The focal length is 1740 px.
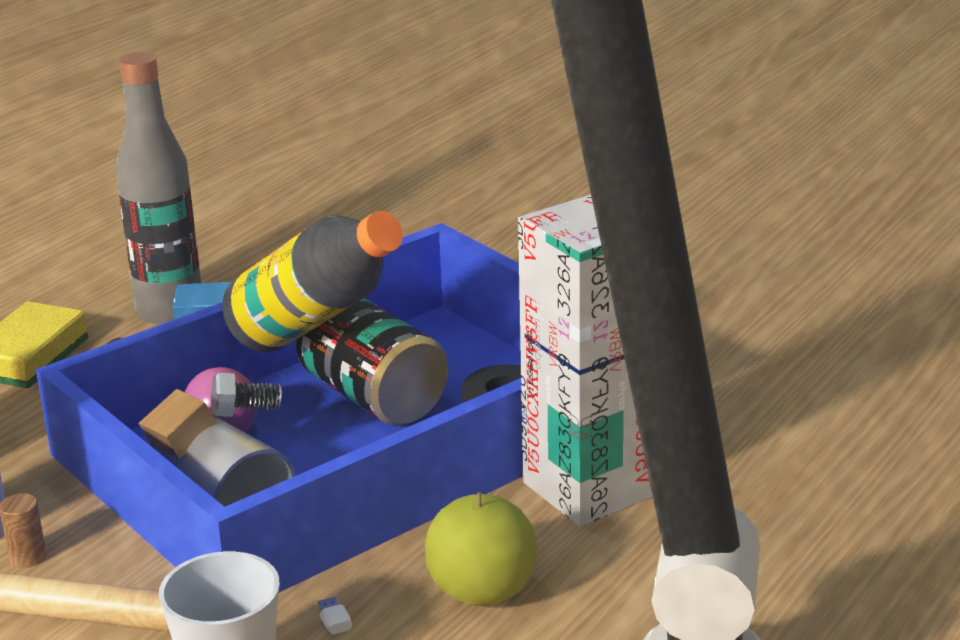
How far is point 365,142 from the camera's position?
6.084ft

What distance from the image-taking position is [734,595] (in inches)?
38.79

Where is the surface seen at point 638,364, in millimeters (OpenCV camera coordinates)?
(86, 24, 941)

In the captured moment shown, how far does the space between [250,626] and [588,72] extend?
0.393 meters

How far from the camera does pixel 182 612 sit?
3.507ft

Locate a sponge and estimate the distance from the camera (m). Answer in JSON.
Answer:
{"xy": [37, 340], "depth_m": 1.430}

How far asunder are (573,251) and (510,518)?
177 millimetres

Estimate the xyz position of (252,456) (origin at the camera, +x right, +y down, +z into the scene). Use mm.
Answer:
(-164, 98, 1251)

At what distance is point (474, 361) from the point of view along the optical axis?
56.17 inches

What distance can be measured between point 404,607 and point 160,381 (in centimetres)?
31.8

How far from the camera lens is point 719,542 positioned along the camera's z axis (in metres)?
0.987

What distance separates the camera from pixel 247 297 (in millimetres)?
1312

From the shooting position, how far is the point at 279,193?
1.743 metres

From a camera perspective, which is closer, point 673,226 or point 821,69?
point 673,226

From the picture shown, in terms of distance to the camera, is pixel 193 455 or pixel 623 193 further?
pixel 193 455

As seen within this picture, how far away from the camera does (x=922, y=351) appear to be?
1.426 metres

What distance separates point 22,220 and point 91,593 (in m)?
0.666

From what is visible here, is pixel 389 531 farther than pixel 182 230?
No
